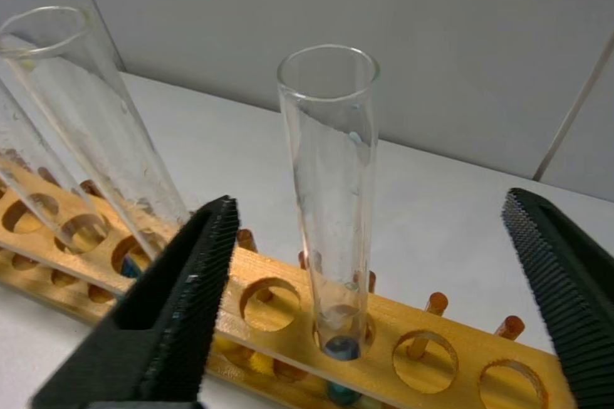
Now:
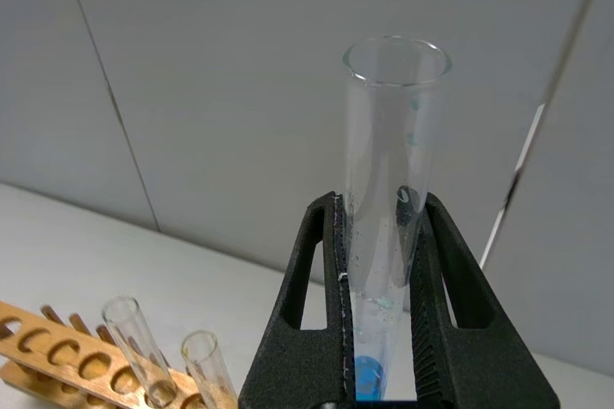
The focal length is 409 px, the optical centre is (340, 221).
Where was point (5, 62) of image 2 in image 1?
out of view
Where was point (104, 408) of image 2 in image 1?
[35, 273]
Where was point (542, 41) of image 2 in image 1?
out of view
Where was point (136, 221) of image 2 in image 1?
hidden
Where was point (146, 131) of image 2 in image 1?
out of view
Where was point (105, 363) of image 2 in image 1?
[2, 193]
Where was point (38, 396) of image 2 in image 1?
out of view
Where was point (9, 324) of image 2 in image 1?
out of view
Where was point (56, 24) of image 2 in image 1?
out of view
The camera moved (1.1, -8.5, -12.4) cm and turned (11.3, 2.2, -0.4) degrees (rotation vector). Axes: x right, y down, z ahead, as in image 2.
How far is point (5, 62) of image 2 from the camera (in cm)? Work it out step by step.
Match in image 1: out of view, so can't triangulate
Depth by eye ≈ 44.7 cm
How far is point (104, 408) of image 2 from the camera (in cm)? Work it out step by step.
Match in image 1: (35, 273)
Lens distortion: small
Without the rotation = (35, 273) rotated by (-11.3, -2.2, 0.4) degrees = (-6, 359)
Parallax in x = -6 - 104 = -110 px
Pixels from centre = -6 - 340 = -346 px
Depth = (focal length × move right - pixels from centre × move ahead) / parallax = (409 × 1.1 - (-346) × (-12.4)) / (-110) = (449.9 - 4290.4) / (-110) = -3840.5 / (-110) = 34.9 cm
